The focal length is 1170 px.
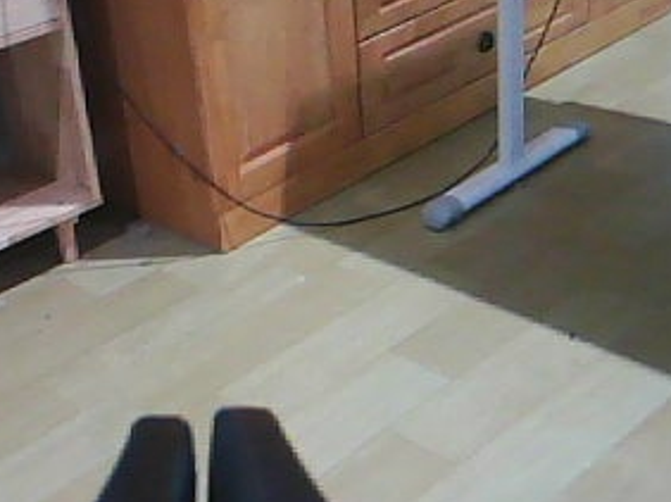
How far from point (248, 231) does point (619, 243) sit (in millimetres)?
640

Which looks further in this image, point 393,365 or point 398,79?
point 398,79

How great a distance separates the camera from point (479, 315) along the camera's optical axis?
6.227 ft

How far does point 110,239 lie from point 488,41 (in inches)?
36.58

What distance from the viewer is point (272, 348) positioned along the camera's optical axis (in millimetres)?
1847

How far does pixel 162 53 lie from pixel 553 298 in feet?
2.50

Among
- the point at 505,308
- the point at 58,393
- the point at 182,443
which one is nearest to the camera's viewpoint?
the point at 182,443

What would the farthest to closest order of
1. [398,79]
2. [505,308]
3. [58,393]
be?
[398,79] → [505,308] → [58,393]

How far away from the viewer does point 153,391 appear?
176.5 centimetres

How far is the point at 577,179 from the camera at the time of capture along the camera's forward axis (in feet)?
7.54

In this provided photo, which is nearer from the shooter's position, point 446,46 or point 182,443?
point 182,443

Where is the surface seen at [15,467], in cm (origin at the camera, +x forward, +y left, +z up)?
(162.4, 44.5, -30.3)

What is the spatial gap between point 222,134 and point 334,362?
1.557ft

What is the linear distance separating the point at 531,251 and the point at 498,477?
1.943ft

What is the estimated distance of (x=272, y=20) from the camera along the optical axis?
2.04m

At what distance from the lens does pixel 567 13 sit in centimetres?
272.6

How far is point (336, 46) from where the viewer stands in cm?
218.9

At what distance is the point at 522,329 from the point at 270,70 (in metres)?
0.63

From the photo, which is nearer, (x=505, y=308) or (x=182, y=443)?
(x=182, y=443)

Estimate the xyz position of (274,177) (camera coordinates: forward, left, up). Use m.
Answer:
(2.164, 0.111, 0.134)

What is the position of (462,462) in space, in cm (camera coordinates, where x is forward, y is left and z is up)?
(159.3, -16.3, -27.7)

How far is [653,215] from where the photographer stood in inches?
84.78

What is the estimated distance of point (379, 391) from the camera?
1.74 metres
